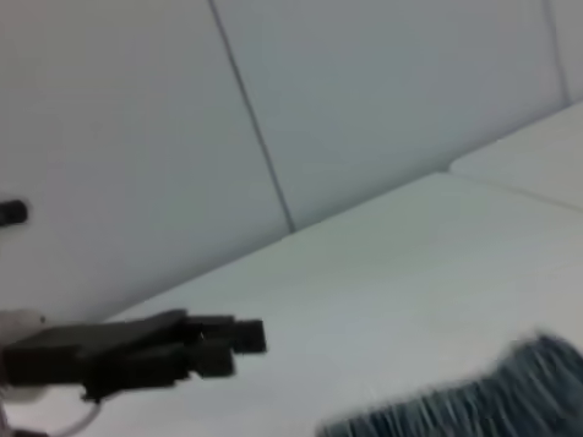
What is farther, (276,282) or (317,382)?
(276,282)

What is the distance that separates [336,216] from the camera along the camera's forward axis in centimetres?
88.5

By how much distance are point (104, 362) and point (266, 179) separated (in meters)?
0.45

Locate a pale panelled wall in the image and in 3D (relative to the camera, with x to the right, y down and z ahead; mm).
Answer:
[380,56], at (101, -183, 838)

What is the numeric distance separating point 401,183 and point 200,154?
9.97 inches

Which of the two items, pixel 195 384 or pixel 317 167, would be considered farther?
pixel 317 167

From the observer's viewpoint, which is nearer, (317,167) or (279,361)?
(279,361)

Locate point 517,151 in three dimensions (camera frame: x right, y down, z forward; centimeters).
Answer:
(26.6, -8.0, 87.7)

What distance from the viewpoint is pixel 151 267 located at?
2.716ft

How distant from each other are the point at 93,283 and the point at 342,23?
393mm

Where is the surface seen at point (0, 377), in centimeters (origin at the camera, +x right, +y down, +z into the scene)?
(-16.5, 9.1, 42.7)

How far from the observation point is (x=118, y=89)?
755mm

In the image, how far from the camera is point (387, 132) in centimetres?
87.2

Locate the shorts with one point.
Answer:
(490,425)

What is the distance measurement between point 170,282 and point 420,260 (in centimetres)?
29.8

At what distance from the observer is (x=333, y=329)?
2.064 ft

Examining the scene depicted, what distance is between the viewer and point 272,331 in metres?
0.67

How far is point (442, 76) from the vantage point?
0.87m

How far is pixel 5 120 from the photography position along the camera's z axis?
0.73 meters
